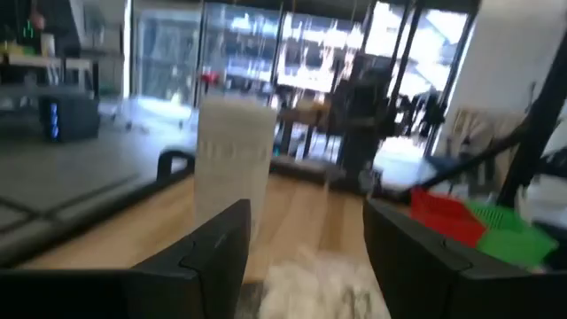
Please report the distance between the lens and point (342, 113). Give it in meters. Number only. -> 0.57
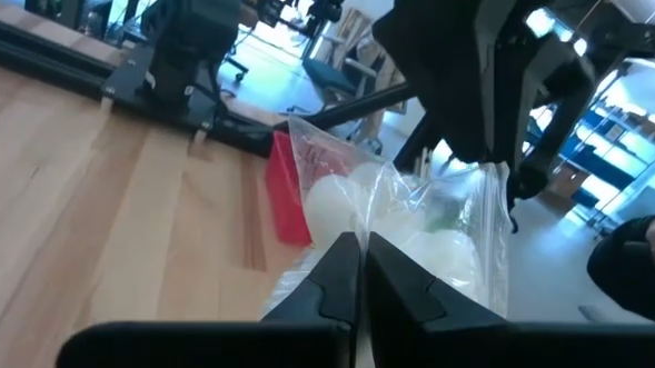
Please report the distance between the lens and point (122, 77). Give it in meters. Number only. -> 0.44
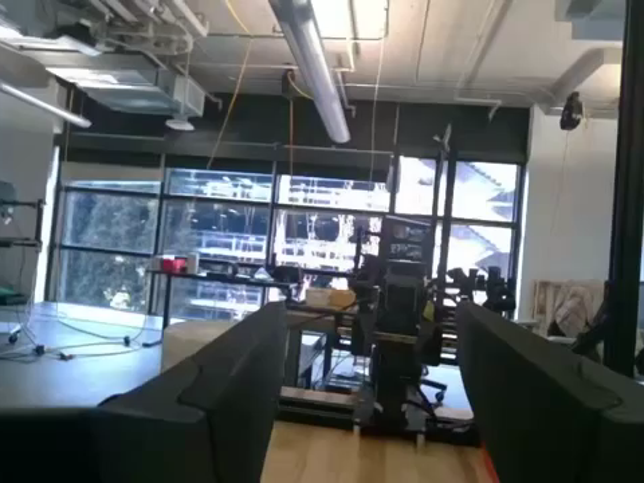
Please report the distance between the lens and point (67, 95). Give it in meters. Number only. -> 5.17
